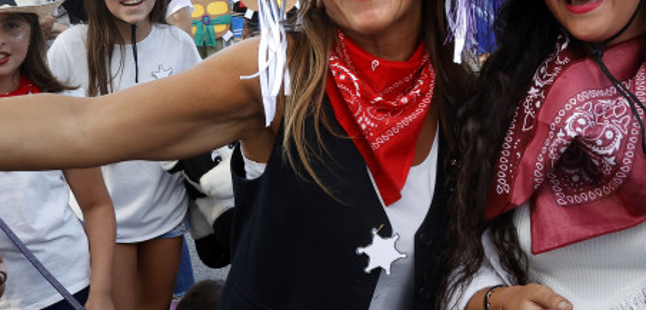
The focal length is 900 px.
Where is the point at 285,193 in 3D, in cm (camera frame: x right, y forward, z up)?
(-7, 182, -8)

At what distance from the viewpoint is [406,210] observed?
72.5 inches

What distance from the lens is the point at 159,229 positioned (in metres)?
3.40

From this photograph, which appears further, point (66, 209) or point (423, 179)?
point (66, 209)

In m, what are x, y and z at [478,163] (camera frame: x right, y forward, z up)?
(0.30, 1.73, -0.02)

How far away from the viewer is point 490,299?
174 centimetres

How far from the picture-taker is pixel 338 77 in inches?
73.1

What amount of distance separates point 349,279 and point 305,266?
93 mm

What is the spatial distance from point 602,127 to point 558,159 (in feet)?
0.34

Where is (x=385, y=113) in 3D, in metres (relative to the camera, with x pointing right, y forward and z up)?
(0.13, 1.83, 0.09)

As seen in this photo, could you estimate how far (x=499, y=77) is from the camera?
5.89 feet

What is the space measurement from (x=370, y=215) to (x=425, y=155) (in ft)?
0.60

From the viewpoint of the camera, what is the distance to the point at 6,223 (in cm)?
290

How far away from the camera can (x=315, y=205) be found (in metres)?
1.81

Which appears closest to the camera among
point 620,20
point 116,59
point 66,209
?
point 620,20

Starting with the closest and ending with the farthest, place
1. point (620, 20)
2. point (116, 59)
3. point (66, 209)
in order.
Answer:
point (620, 20) < point (66, 209) < point (116, 59)

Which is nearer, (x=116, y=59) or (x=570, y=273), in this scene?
(x=570, y=273)

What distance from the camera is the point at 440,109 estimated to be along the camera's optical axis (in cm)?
190

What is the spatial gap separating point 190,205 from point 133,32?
0.73 meters

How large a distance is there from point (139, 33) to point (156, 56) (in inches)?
4.5

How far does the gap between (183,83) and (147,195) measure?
5.44 ft

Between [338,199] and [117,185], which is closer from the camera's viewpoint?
[338,199]

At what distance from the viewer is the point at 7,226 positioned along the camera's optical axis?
2.86 m
